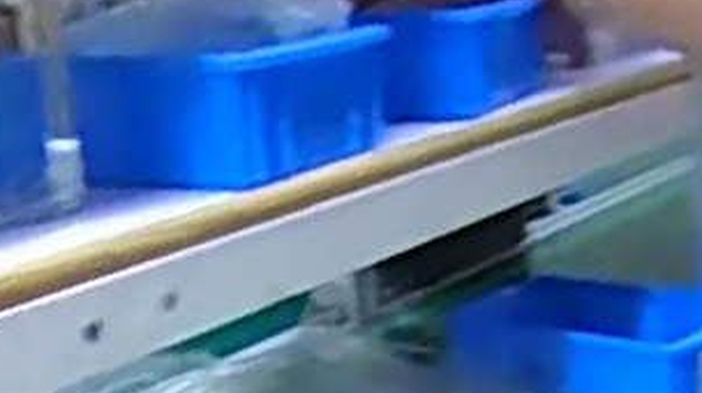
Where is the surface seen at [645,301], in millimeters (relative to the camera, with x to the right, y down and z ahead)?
(216, 77, 1151)

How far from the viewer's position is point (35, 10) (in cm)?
66.1

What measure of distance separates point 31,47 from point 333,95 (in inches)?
6.92

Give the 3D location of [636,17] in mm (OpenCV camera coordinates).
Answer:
(192, -120, 1052)

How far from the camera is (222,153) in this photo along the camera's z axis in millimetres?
746

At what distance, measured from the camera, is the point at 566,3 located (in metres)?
0.968

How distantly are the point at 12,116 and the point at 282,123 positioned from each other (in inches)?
5.17

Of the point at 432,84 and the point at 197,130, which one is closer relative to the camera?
the point at 197,130

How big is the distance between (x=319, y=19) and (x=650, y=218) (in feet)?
1.736

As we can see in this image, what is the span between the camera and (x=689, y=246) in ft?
3.845

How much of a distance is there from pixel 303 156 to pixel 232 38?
7.1 centimetres

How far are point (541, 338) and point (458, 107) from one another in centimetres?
19.9

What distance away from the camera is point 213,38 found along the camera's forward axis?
2.576 ft

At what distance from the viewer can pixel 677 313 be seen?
114.4 cm

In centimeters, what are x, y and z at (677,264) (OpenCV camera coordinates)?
(24.5, 5.1, 117.5)

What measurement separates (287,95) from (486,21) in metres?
0.177

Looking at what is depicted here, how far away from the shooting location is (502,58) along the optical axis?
931 mm

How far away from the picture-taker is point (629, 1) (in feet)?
3.410

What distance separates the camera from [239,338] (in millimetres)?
1330
